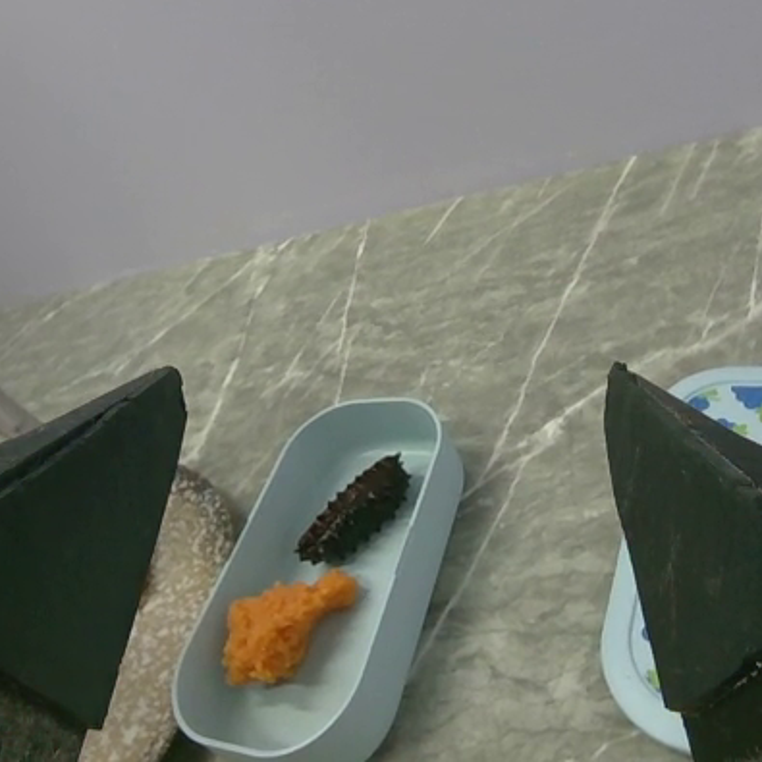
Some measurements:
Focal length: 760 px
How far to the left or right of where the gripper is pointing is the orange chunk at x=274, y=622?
6.0cm left

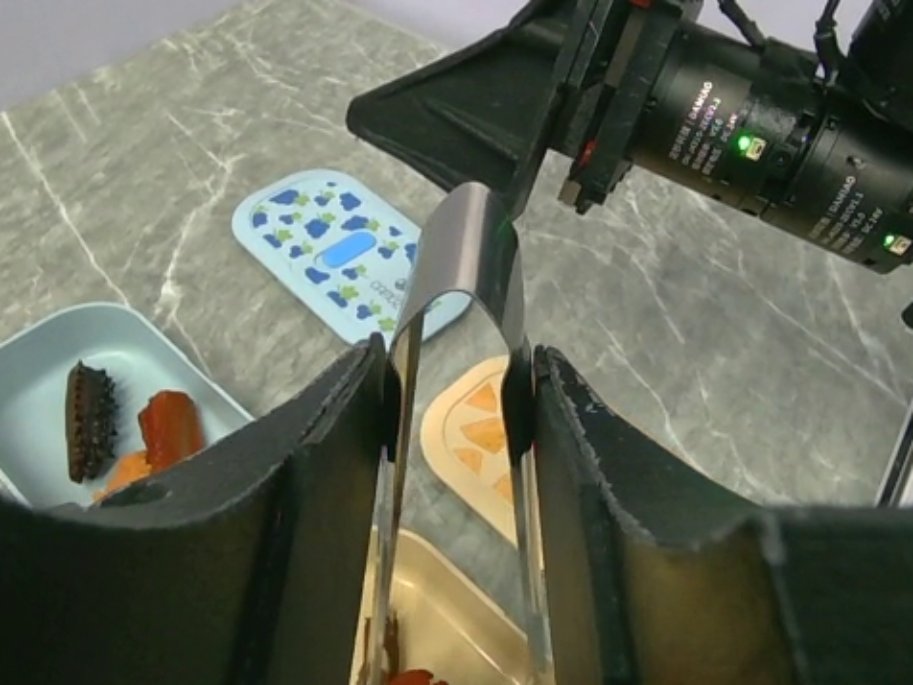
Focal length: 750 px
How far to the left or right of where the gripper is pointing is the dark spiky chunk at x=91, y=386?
21.3cm left

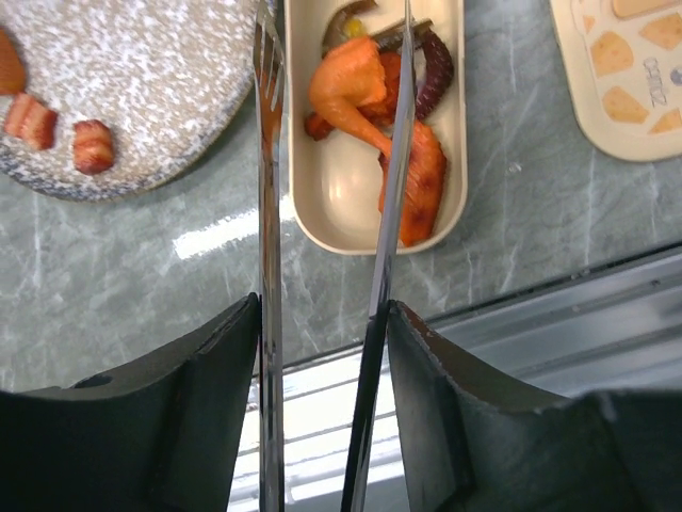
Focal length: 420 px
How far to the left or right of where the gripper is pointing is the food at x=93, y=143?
17.0cm left

